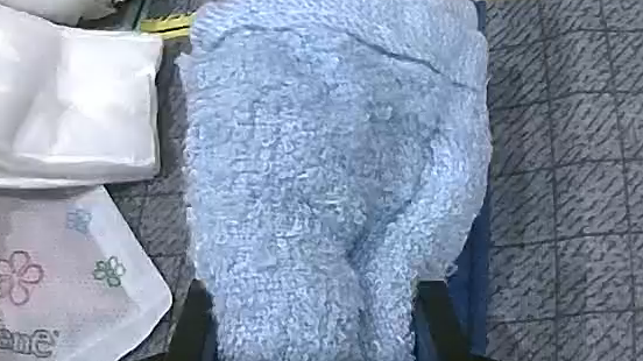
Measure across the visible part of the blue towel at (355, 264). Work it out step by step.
Actual span: about 4.2 cm
Edge pixels: (196, 269), (451, 262)
Span in the image = sqrt((451 - 196)^2 + (269 - 262)^2) = 255 px
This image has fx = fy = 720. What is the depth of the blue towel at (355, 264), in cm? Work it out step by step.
Depth = focal length * actual span / span in the image = 720 * 4.2 / 255 = 11.9 cm
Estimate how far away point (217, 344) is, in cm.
10.2
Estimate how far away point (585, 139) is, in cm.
15.5
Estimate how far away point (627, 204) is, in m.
0.144
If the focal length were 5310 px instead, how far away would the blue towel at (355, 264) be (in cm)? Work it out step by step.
Depth = focal length * actual span / span in the image = 5310 * 4.2 / 255 = 87.5 cm
